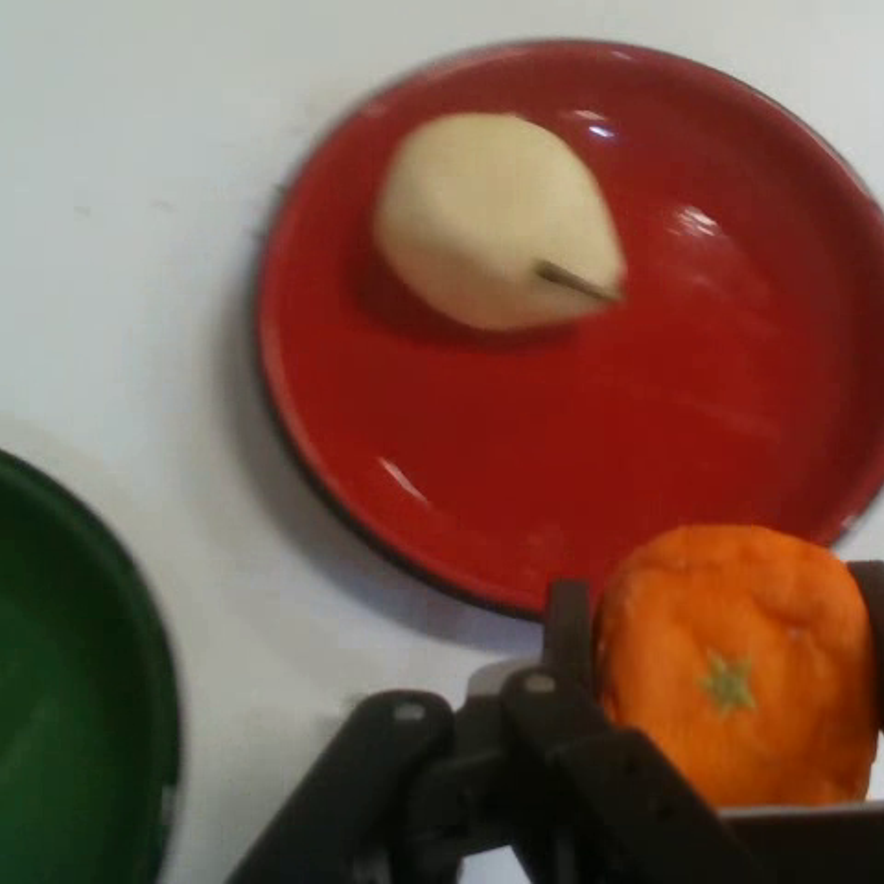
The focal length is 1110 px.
Before I do anything, I need to know how wide the pale yellow pear-like fruit at pixel [490, 220] is.
A: 83 millimetres B: 44 millimetres
A

whats closer to the camera the orange fruit at pixel [735, 663] or the green plate at pixel [39, 625]
A: the green plate B: the orange fruit
B

Guess how far the pale yellow pear-like fruit at pixel [490, 220] is from the lens.
A: 1527 millimetres B: 378 millimetres C: 760 millimetres
B

What is the distance between the camera and the red plate at pixel [735, 407]?
A: 425 millimetres B: 255 millimetres
A

